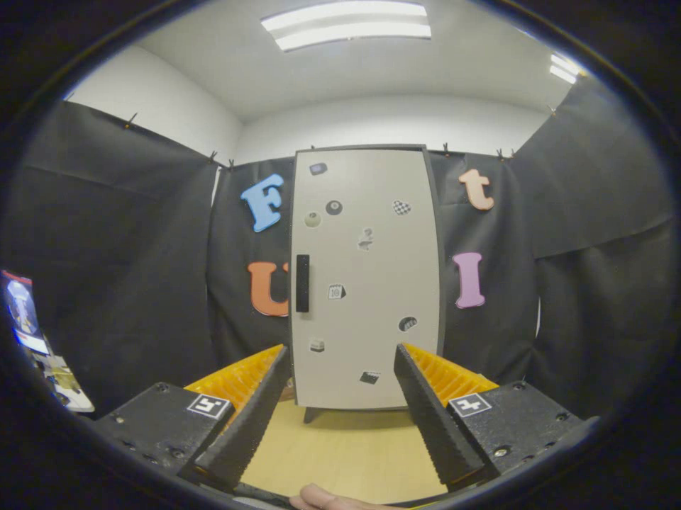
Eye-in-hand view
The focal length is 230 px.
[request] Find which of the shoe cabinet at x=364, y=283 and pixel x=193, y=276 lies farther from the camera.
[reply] pixel x=193, y=276
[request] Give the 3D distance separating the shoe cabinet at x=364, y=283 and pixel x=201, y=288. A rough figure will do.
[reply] about 1.06 metres
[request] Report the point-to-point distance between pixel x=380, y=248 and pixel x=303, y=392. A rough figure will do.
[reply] about 0.40 metres
